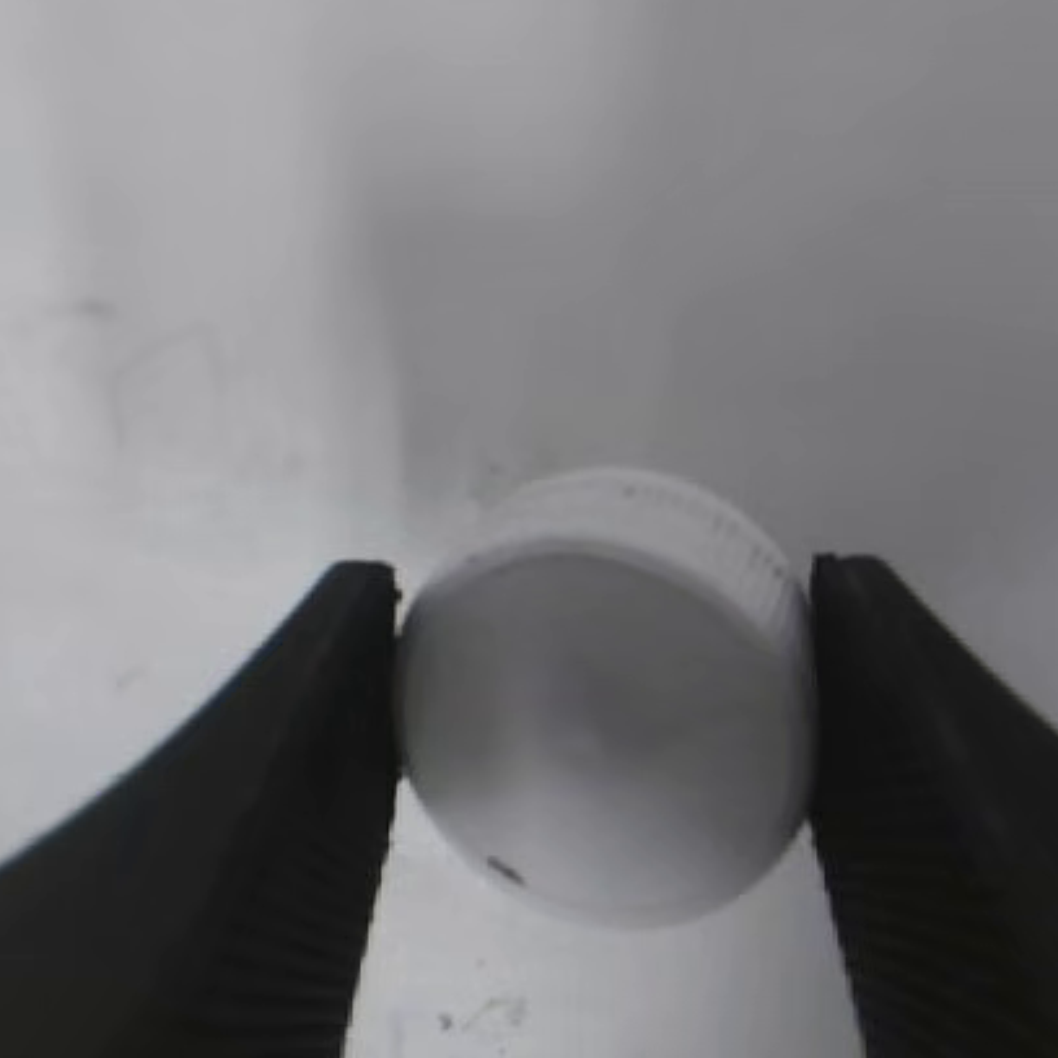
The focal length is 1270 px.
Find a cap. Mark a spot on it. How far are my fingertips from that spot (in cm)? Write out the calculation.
Where the fingertips would meet: pixel (608, 657), depth ≈ 12.1 cm
Cap: pixel (608, 672), depth ≈ 11.2 cm
Forward = object depth − fingertip depth = 11.2 − 12.1 = -0.9 cm
Right of the fingertips ≈ 0.0 cm
Down from the fingertips ≈ -0.1 cm
Straight-line distance = √(forward² + right² + down²) = √((-0.9)² + 0.0² + (-0.1)²) = 0.9 cm
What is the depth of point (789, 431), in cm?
13.2
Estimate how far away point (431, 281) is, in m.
0.13
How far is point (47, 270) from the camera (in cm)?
13.4
